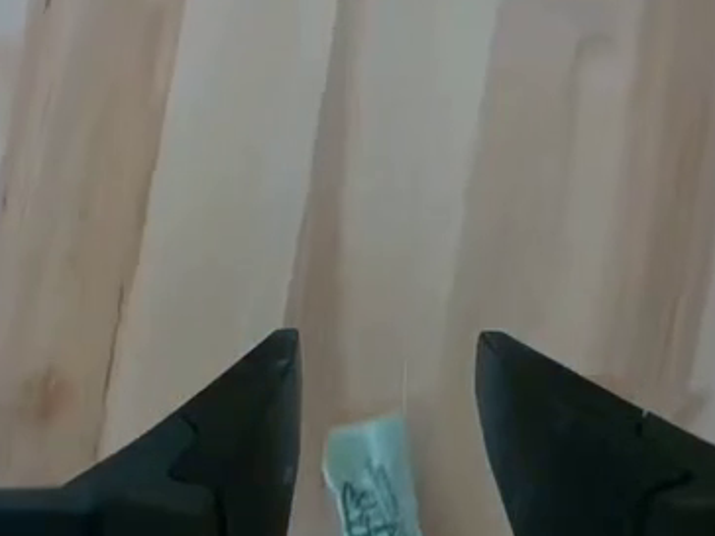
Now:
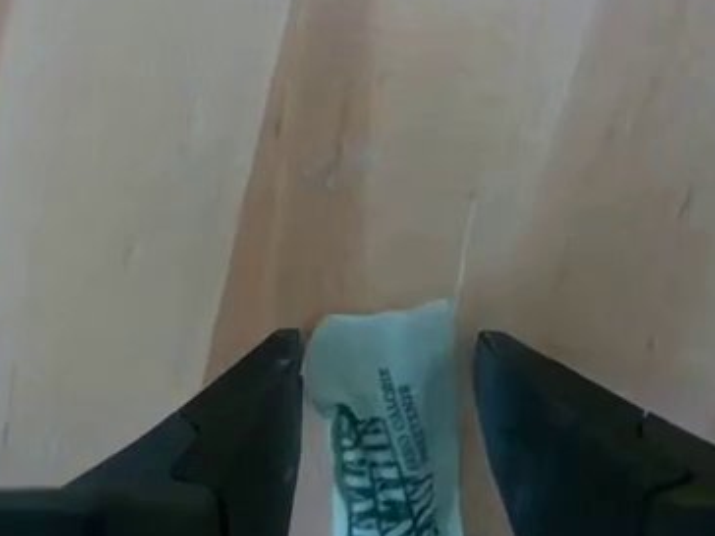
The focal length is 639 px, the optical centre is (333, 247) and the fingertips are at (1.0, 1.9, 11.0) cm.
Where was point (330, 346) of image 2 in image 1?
[335, 447]
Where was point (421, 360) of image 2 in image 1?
[390, 449]
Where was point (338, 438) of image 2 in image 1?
[345, 504]
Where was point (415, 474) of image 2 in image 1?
[393, 520]
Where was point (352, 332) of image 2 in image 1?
[346, 437]
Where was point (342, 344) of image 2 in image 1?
[342, 445]
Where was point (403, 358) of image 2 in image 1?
[379, 449]
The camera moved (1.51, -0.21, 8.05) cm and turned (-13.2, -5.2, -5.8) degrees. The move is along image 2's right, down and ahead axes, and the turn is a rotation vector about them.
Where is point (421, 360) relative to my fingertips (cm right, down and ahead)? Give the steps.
Same point in image 1: (390, 449)
Lens distortion: small
Without the rotation = (390, 449) rotated by (13.2, 5.2, 5.8) degrees = (433, 304)
Parallax in y = 304 - 360 = -56 px
Pixels from centre = 304 - 247 = 57 px
Depth = (focal length * move down - pixels from centre * move ahead) / parallax = (639 * (-0.21) - 57 * 8.05) / (-56) = (-134.19 - 458.85) / (-56) = -593.04 / (-56) = 10.6 cm
Right of the camera = (x - centre x) * depth / focal length = (421 - 333) * 10.6 / 639 = 1.5 cm
Down from the camera = (y - centre y) * depth / focal length = (360 - 247) * 10.6 / 639 = 1.9 cm
Offset = (right, down, depth) - fingertips = (1.5, 1.9, 10.6) - (1.0, 1.9, 11.0) = (0.5, 0.0, -0.4) cm
Is that point where the fingertips would close? yes
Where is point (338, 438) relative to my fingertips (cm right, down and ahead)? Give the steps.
Same point in image 1: (345, 504)
Lens distortion: small
Without the rotation = (345, 504) rotated by (13.2, 5.2, 5.8) degrees = (383, 348)
Parallax in y = 348 - 438 = -90 px
Pixels from centre = 348 - 247 = 101 px
Depth = (focal length * move down - pixels from centre * move ahead) / parallax = (639 * (-0.21) - 101 * 8.05) / (-90) = (-134.19 - 813.05) / (-90) = -947.24 / (-90) = 10.5 cm
Right of the camera = (x - centre x) * depth / focal length = (338 - 333) * 10.5 / 639 = 0.1 cm
Down from the camera = (y - centre y) * depth / focal length = (438 - 247) * 10.5 / 639 = 3.1 cm
Offset = (right, down, depth) - fingertips = (0.1, 3.1, 10.5) - (1.0, 1.9, 11.0) = (-0.9, 1.2, -0.5) cm
Is that point where the fingertips would close? maybe
